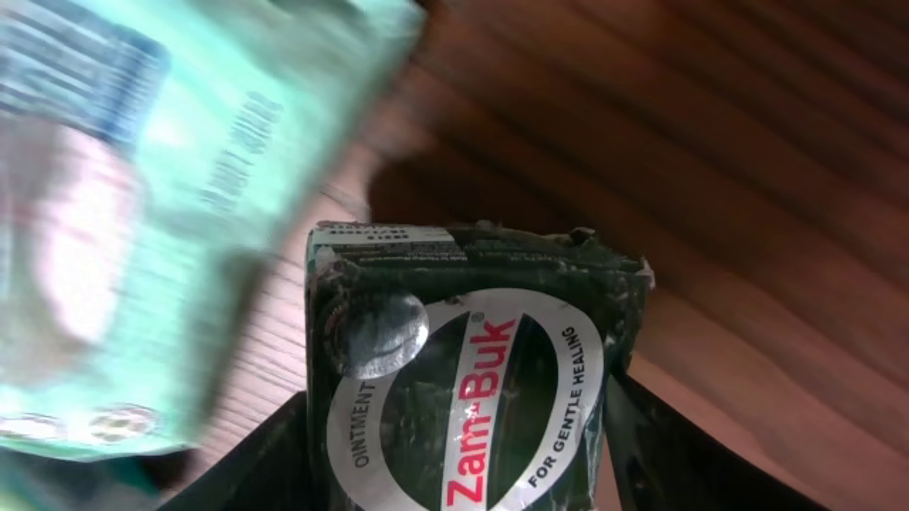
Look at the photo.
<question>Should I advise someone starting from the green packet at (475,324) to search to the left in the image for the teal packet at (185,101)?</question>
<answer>yes</answer>
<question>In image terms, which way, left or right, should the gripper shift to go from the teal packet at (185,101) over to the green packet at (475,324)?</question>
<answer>right</answer>
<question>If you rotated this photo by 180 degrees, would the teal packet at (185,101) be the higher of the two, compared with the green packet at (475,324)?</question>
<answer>no</answer>
